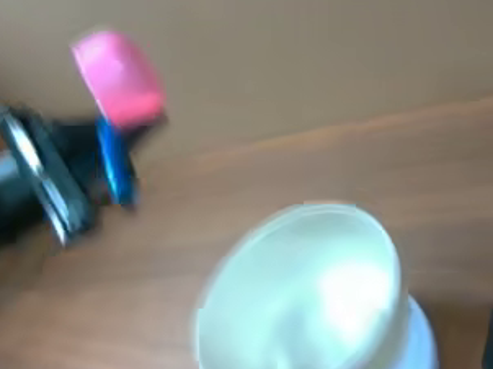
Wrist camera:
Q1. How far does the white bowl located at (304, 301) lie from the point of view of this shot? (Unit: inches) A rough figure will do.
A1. Approximately 18 inches.

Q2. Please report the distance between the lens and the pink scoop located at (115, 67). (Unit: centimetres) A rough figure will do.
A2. Maybe 35 centimetres.

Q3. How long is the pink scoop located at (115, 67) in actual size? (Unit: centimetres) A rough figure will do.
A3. Best guess, 7 centimetres.

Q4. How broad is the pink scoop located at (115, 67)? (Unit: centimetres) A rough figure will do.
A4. Approximately 4 centimetres.

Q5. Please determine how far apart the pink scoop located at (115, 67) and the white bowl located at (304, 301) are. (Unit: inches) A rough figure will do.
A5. Best guess: 10 inches.

